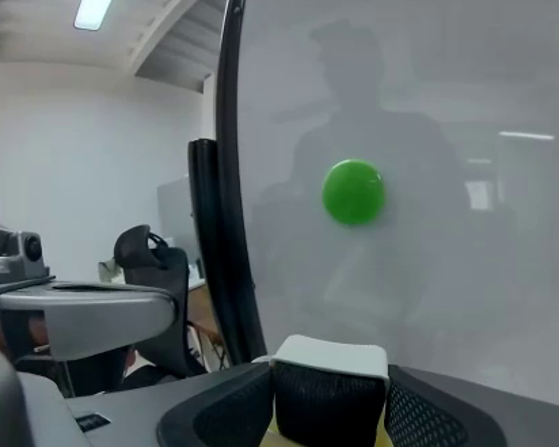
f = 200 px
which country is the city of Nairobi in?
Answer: Kenya
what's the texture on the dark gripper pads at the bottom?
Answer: They have a fine mesh-like texture of small dots.
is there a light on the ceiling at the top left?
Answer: Yes, there is.
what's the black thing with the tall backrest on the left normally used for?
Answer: It's an office chair, used for sitting at a desk.
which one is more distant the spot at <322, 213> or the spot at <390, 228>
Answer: spot at <322, 213>
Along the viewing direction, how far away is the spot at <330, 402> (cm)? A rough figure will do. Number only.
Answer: 6
